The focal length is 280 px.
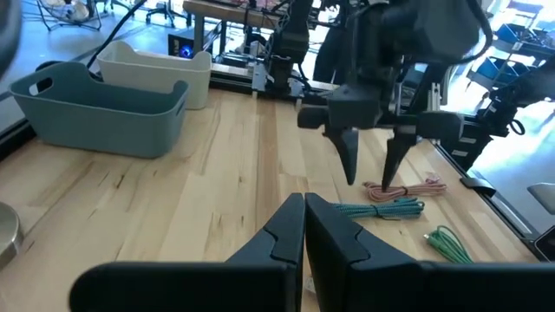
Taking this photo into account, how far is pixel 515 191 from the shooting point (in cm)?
218.2

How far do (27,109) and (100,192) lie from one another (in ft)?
0.47

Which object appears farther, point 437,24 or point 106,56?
point 106,56

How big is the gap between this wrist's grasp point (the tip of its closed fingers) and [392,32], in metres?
0.22

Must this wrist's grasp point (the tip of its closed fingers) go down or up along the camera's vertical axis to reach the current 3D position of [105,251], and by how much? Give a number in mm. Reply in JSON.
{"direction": "down", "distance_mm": 76}

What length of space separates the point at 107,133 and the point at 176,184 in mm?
113

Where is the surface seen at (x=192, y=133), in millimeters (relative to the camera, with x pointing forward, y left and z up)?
(492, 153, 44)

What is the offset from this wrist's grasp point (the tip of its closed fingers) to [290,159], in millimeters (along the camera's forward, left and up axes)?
(376, -8, 17)

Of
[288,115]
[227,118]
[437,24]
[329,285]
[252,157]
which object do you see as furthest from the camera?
[288,115]

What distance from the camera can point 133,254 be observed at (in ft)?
0.94

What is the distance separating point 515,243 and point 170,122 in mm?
536

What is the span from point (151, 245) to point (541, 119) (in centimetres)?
507.2

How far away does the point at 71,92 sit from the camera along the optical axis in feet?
1.50

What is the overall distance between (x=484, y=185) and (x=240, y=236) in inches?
18.31

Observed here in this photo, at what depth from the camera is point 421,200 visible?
1.507 ft

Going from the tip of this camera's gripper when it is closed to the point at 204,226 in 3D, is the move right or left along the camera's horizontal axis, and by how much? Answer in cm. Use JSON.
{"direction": "left", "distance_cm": 9.9}

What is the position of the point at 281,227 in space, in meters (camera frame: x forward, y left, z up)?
(0.076, -0.001, -0.018)

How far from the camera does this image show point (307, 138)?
56.0 centimetres

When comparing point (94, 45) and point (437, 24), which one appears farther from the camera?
point (94, 45)

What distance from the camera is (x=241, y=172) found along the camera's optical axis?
433 mm

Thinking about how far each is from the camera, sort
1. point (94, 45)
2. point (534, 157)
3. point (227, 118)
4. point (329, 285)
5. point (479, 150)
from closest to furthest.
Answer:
point (329, 285)
point (227, 118)
point (479, 150)
point (534, 157)
point (94, 45)

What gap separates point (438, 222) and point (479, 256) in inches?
2.60

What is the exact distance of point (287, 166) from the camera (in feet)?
1.53

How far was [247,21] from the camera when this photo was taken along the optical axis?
1.68m

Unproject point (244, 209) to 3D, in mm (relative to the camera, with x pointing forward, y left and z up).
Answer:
(370, 45, -66)

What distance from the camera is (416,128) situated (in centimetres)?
29.5

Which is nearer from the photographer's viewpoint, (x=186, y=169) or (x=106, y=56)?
(x=186, y=169)
